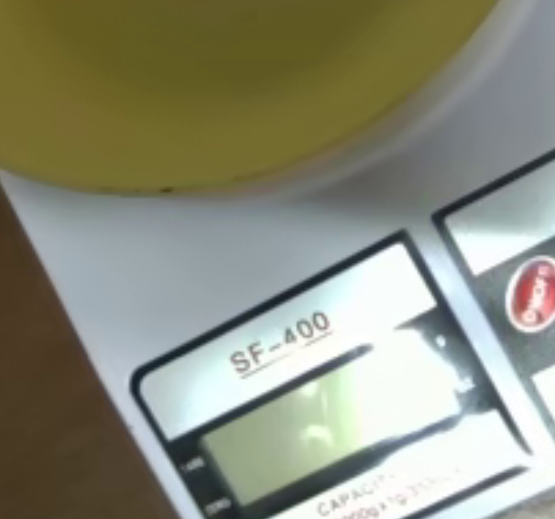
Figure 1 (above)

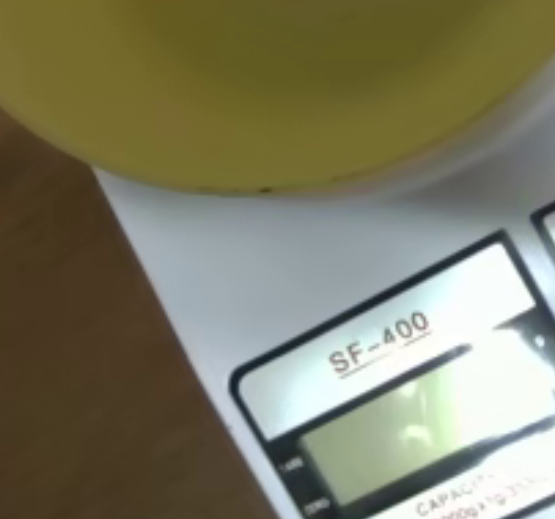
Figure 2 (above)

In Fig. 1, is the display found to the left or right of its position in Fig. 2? left
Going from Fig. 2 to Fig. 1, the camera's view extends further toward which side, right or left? right
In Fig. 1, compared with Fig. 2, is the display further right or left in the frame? left
